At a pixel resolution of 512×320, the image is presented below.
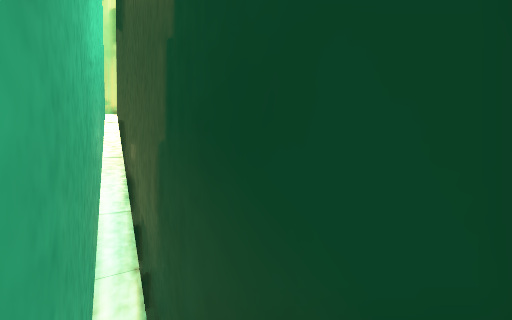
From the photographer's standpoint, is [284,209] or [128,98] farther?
[128,98]

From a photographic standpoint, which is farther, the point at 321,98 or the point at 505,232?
the point at 321,98

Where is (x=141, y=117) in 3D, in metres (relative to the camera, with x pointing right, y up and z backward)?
(-0.529, 0.196, -1.036)

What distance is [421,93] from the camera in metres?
0.105

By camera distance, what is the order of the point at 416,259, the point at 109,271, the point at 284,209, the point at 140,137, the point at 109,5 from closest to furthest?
1. the point at 416,259
2. the point at 284,209
3. the point at 140,137
4. the point at 109,271
5. the point at 109,5

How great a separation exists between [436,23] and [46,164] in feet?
1.466

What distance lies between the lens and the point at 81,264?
662 millimetres

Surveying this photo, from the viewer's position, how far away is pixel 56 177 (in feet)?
1.246

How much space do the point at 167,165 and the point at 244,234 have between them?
1.312 feet

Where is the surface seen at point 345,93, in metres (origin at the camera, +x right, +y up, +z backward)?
(0.055, 0.041, -0.138)

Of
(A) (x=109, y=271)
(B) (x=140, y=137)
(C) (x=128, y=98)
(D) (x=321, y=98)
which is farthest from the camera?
(C) (x=128, y=98)

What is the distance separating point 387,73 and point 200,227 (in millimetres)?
338

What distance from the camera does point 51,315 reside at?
0.333m

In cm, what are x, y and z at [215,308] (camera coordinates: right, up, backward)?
(-5.8, -21.3, -32.1)

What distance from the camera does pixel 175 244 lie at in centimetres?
51.8

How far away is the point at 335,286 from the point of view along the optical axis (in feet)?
0.483

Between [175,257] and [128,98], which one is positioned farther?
[128,98]

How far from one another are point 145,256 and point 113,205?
3.143 ft

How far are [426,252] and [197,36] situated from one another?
0.399 metres

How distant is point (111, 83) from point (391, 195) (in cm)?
540.4

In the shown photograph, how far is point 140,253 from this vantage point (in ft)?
3.846

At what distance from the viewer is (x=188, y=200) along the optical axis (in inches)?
16.73

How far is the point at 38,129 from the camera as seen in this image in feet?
0.950
